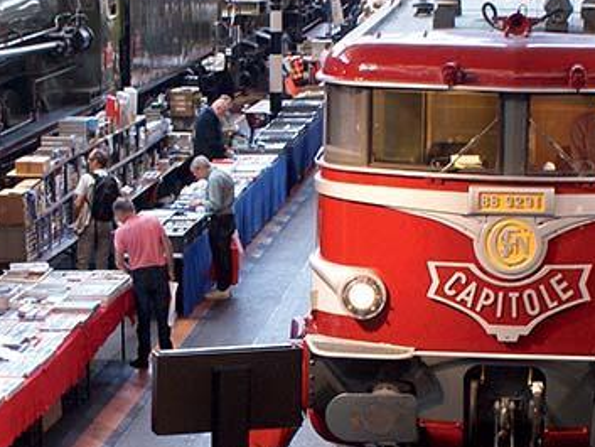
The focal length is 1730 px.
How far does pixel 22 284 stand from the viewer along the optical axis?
45.1ft

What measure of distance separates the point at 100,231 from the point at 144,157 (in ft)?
9.44

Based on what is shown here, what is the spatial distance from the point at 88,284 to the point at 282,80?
40.9 ft

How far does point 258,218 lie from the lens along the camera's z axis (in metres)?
19.8

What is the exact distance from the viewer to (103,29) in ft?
65.5

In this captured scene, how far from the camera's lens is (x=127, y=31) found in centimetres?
2110

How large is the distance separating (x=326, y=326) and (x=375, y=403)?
70 cm

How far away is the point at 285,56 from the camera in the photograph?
28.3m

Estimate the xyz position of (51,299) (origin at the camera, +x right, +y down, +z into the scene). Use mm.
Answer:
(-1867, 577, 13171)

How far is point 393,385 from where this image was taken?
10.3m

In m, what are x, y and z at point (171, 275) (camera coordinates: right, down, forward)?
(-1.04, 0.43, 14.21)

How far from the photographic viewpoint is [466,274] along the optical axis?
10134 mm

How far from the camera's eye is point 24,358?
11.5m

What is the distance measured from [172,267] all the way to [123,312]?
159cm

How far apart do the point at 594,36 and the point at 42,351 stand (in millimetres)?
4207

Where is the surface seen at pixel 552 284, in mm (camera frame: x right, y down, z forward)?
(1482, 354, 10045)

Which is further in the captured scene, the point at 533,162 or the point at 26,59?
the point at 26,59

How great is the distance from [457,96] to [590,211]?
1.05 meters

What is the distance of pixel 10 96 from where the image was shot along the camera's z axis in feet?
60.0
